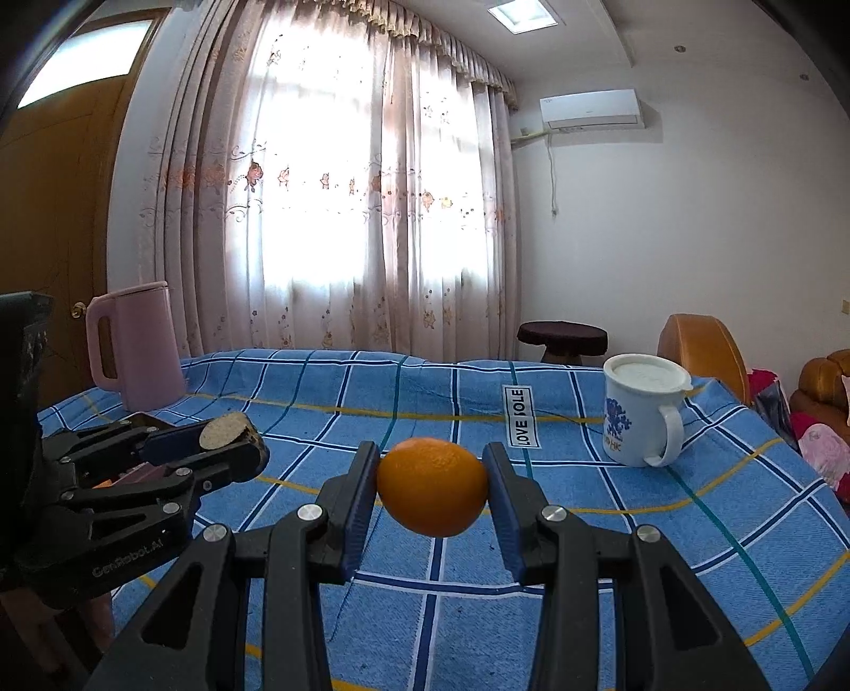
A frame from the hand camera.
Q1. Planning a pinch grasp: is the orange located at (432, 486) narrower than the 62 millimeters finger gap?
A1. Yes

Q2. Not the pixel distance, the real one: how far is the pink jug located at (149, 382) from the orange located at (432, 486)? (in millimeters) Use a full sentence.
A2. The direct distance between the pink jug located at (149, 382) and the orange located at (432, 486) works out to 566 millimeters.

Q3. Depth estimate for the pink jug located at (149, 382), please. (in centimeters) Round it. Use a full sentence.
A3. The z-distance from the camera to the pink jug located at (149, 382) is 40 centimeters.

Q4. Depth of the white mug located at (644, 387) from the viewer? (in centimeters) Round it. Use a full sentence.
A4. The estimated depth of the white mug located at (644, 387) from the camera is 25 centimeters.

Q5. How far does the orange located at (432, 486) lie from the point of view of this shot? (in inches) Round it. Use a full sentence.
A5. The orange located at (432, 486) lies at roughly 4 inches from the camera.

